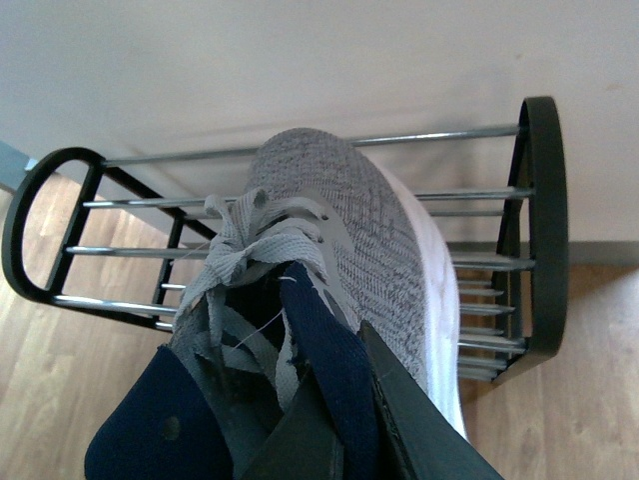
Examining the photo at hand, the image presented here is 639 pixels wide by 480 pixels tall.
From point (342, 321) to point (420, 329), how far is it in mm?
65

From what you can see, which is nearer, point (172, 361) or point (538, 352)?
point (172, 361)

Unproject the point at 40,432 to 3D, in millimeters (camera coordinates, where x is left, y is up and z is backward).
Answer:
(755, -507, -1065)

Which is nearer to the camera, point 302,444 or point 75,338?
point 302,444

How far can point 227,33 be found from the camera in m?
0.314

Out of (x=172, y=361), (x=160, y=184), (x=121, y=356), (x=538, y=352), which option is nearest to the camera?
(x=172, y=361)

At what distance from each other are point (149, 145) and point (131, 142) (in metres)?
0.022

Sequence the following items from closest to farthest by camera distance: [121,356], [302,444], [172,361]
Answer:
[302,444]
[172,361]
[121,356]

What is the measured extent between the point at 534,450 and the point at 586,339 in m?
0.205

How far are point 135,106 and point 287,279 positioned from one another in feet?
1.350

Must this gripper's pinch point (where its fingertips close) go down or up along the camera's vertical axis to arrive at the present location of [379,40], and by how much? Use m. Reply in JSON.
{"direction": "up", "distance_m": 0.178}

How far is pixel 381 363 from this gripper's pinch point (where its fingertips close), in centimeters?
2.3

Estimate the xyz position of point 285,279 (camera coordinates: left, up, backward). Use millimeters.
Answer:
(8, -8, -87)

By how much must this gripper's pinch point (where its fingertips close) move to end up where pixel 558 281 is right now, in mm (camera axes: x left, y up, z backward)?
(-136, 0, -137)

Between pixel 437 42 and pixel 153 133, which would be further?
pixel 153 133

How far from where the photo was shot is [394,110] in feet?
1.195

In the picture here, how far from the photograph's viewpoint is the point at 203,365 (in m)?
0.107

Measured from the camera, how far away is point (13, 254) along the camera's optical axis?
0.400 m

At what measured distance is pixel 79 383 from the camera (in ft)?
3.571

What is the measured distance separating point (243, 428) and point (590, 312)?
0.765m

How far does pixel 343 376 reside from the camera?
73mm

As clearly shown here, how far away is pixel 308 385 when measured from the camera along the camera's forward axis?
0.234 feet

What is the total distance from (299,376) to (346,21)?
282 mm

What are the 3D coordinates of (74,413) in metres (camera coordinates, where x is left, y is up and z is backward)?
(0.657, -0.451, -1.054)

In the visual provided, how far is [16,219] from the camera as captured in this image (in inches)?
15.69

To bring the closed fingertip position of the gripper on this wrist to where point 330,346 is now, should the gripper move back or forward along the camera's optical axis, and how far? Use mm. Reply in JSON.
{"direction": "back", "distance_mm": 24}

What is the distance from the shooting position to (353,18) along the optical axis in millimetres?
287
